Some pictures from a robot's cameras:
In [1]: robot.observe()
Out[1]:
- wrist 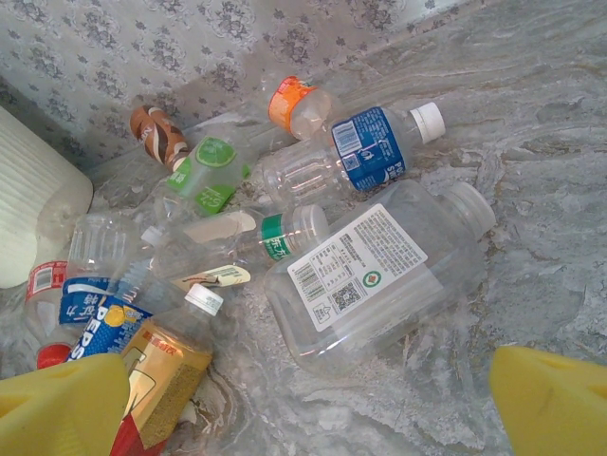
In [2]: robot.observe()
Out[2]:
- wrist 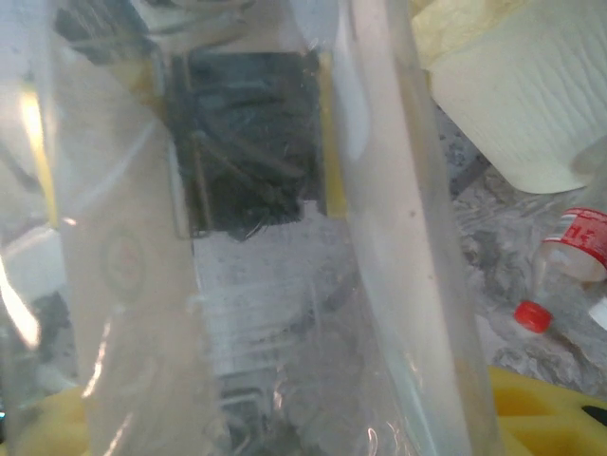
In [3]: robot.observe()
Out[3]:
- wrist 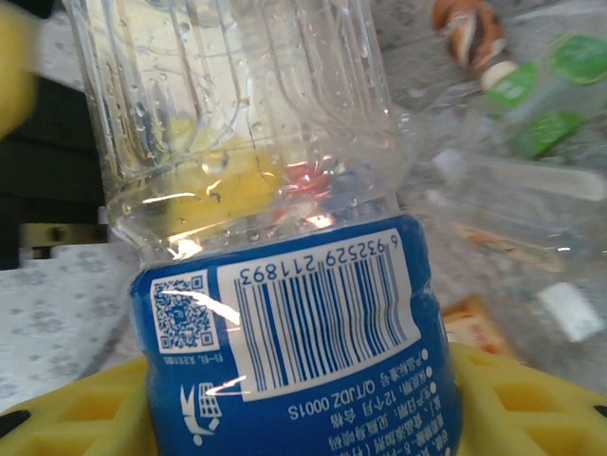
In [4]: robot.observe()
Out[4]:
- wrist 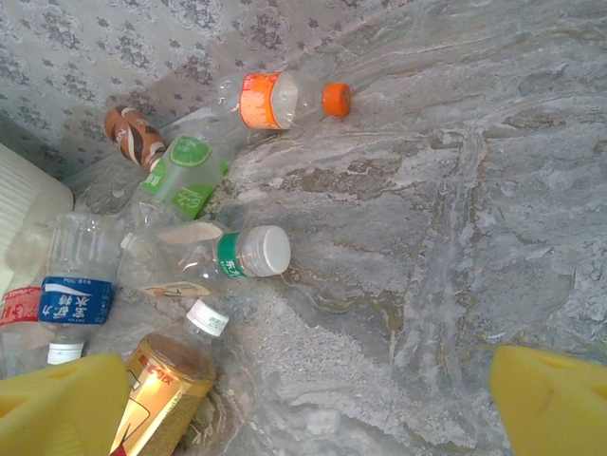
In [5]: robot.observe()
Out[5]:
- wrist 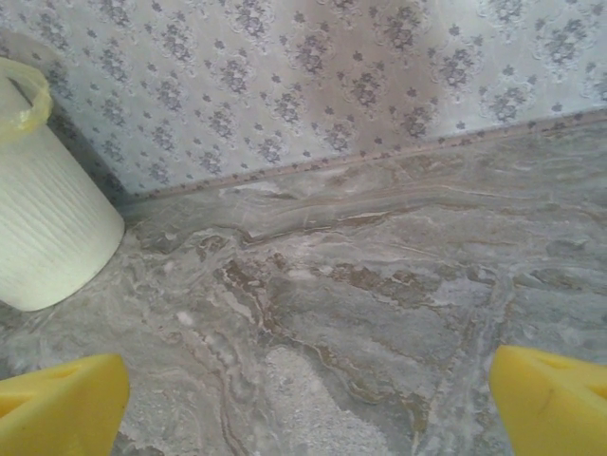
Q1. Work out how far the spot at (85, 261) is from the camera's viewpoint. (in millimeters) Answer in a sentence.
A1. Looking through the camera, the spot at (85, 261) is about 572 mm away.

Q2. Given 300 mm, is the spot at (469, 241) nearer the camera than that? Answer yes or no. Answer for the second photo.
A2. No.

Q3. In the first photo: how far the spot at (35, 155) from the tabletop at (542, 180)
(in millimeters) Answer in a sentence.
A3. A straight line from the spot at (35, 155) to the tabletop at (542, 180) would be 627 mm long.

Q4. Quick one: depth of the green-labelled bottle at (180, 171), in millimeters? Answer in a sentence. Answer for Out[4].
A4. The depth of the green-labelled bottle at (180, 171) is 385 mm.

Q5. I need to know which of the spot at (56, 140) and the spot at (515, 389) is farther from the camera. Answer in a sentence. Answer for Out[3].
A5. Between the spot at (515, 389) and the spot at (56, 140), the one that lies farther from the camera is the spot at (56, 140).

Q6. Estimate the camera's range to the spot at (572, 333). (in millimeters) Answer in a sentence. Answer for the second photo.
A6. The spot at (572, 333) lies at roughly 353 mm from the camera.

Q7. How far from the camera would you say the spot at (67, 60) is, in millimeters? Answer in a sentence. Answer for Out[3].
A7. The spot at (67, 60) appears at a camera distance of 563 mm.

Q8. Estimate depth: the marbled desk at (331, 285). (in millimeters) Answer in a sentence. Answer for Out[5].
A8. Seen from the camera, the marbled desk at (331, 285) lies at a depth of 419 mm.

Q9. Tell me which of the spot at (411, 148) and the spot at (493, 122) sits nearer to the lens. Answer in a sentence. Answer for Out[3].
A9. When the spot at (411, 148) and the spot at (493, 122) are compared by distance to the camera, the closer is the spot at (493, 122).

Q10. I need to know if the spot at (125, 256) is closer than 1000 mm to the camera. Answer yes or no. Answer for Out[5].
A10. Yes.

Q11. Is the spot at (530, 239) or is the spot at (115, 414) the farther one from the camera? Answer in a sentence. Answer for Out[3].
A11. Between the spot at (530, 239) and the spot at (115, 414), the more distant from the lens is the spot at (530, 239).

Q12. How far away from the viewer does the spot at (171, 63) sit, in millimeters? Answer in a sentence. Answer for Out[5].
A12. Looking through the camera, the spot at (171, 63) is about 522 mm away.

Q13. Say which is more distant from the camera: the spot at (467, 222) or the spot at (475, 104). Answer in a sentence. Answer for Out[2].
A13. Of the two, the spot at (467, 222) and the spot at (475, 104), the farther is the spot at (467, 222).

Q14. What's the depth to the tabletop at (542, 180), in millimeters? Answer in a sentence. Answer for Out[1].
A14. The distance between the lens and the tabletop at (542, 180) is 278 mm.

